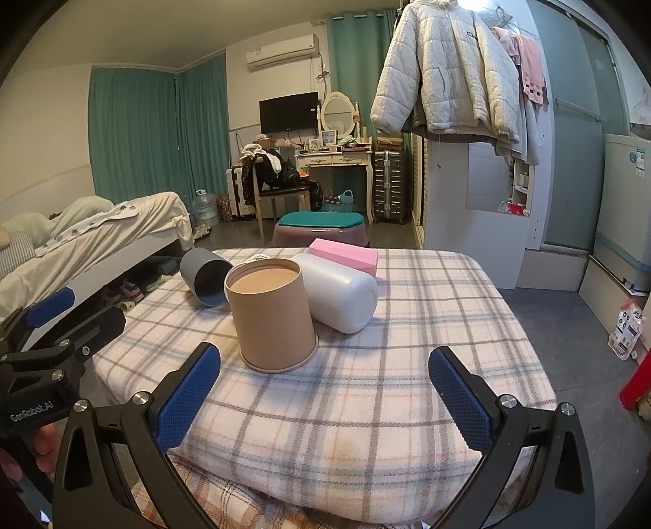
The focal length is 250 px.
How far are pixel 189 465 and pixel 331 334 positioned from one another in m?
0.20

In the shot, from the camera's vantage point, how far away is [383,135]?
2092 mm

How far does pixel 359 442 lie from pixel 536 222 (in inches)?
57.80

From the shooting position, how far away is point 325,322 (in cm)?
26.4

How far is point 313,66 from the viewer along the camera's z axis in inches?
84.15

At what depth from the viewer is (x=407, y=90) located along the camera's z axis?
0.76 m

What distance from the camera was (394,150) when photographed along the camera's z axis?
2.06 m

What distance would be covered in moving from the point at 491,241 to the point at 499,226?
0.09 meters

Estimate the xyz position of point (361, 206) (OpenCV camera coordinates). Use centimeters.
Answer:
(37.1, -69.3, 249.7)

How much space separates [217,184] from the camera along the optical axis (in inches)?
125.96

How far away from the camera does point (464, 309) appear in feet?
0.95

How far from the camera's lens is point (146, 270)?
165.2cm

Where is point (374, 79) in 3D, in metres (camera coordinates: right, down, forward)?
(0.520, -2.079, 2.051)

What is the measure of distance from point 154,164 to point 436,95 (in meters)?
3.48

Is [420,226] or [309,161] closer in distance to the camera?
[420,226]

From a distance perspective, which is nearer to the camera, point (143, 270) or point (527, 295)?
point (527, 295)

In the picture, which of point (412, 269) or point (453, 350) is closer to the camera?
point (453, 350)

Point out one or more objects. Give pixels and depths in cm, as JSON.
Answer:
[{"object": "plaid-covered table", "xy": [407, 366], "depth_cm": 22.1}, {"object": "white cup", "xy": [340, 295], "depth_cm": 24.3}, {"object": "pink box", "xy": [344, 254], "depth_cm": 34.2}, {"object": "grey cup", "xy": [204, 278], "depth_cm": 38.0}, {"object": "tan paper cup", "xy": [273, 315], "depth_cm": 20.7}]
